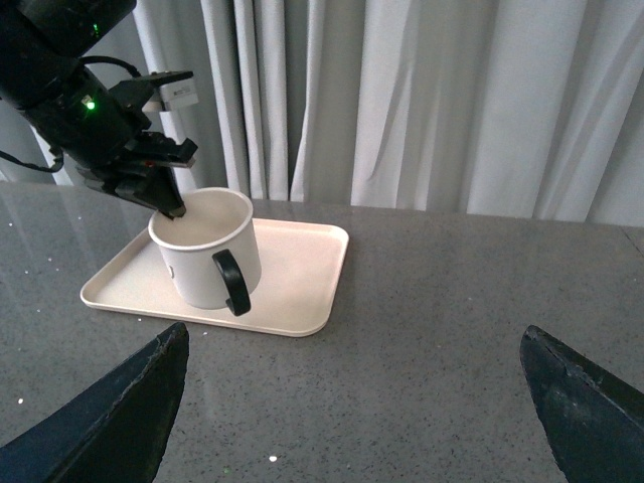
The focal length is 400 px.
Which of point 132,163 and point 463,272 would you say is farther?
point 463,272

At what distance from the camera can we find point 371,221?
64.0cm

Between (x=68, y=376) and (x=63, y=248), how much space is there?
0.874ft

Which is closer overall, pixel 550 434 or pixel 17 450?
pixel 17 450

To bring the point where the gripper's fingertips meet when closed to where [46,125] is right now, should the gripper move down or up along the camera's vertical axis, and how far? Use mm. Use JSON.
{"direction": "up", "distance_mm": 109}

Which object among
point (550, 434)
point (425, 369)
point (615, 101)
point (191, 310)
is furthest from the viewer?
point (615, 101)

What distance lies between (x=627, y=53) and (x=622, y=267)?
0.264 m

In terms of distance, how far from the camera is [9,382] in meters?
0.380

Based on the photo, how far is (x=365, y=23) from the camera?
0.528 meters

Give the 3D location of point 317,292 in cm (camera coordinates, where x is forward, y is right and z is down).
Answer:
(48.7, -0.6, 5.6)

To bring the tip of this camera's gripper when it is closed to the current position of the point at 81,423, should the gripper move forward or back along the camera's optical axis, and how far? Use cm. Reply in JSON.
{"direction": "back", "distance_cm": 3.5}

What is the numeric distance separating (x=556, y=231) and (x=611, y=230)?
0.085 meters

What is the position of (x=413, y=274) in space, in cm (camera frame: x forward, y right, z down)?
(51.8, 11.7, 3.6)

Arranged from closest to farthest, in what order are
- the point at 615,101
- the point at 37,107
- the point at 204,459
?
the point at 37,107
the point at 204,459
the point at 615,101

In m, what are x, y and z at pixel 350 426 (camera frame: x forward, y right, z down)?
(0.339, 0.024, 0.153)

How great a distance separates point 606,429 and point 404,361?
0.336m

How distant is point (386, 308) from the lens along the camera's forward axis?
0.464 metres

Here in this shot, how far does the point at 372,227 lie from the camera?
2.038 ft

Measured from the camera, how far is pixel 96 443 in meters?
0.065

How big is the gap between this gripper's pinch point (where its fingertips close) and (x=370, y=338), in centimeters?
33.5

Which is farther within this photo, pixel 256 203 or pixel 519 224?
pixel 256 203

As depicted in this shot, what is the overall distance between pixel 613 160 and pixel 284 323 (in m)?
0.514

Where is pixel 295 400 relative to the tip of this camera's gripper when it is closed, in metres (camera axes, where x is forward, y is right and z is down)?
(0.260, -0.032, 0.117)

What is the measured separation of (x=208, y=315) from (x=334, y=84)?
1.237ft

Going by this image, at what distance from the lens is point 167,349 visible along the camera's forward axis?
86 mm

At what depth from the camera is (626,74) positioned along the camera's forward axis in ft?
1.572

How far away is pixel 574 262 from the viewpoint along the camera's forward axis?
0.539 metres
